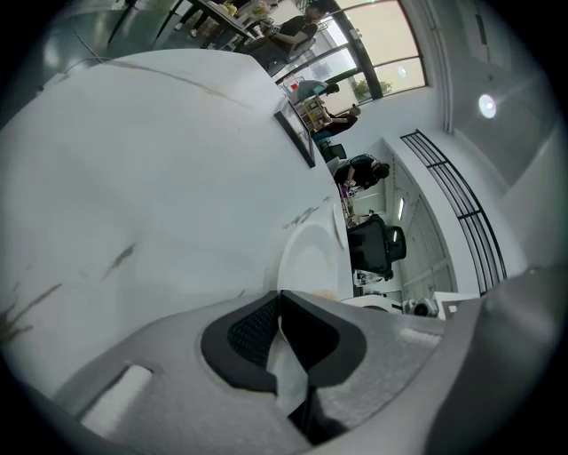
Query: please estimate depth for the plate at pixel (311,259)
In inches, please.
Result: 6.8 in
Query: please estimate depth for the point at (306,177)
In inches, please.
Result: 10.5 in
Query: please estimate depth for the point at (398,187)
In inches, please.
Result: 144.8 in
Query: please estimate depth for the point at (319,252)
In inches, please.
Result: 7.6 in
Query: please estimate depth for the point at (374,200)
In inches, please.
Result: 172.9 in
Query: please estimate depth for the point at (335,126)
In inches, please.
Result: 90.5 in
